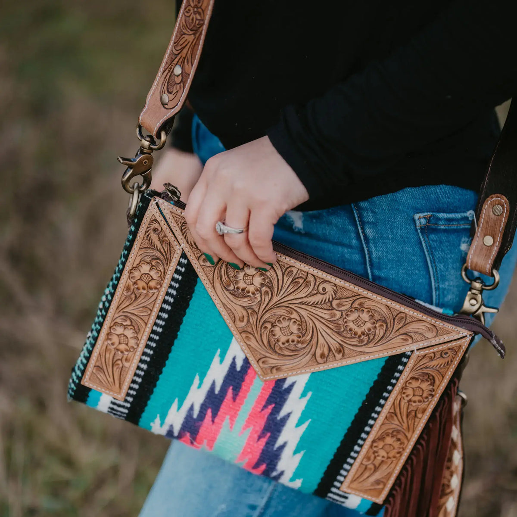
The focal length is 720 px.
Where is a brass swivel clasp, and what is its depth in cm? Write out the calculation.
Location: (139, 168)
Endpoints: (128, 220), (149, 134)
Span in the image = √((149 - 128)² + (220 - 134)²) = 89 px
True span ≈ 6.4 cm
Depth = focal length × true span / span in the image = 720 × 6.4 / 89 = 51.8 cm
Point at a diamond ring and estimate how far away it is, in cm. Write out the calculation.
Location: (227, 228)
Endpoints: (215, 227), (244, 231)
Span in the image = √((244 - 215)² + (231 - 227)²) = 29 px
True span ≈ 1.9 cm
Depth = focal length × true span / span in the image = 720 × 1.9 / 29 = 47.2 cm
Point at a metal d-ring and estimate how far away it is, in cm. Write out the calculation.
Location: (484, 284)
Endpoints: (461, 273), (498, 282)
Span in the image = √((498 - 461)² + (282 - 273)²) = 38 px
True span ≈ 2.8 cm
Depth = focal length × true span / span in the image = 720 × 2.8 / 38 = 53.1 cm
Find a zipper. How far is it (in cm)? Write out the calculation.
Location: (382, 290)
Endpoints: (160, 197), (504, 347)
Span in the image = √((504 - 160)² + (347 - 197)²) = 375 px
True span ≈ 26.6 cm
Depth = focal length × true span / span in the image = 720 × 26.6 / 375 = 51.1 cm
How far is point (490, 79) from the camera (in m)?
0.427
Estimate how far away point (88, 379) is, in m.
0.573
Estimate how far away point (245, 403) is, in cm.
55.4
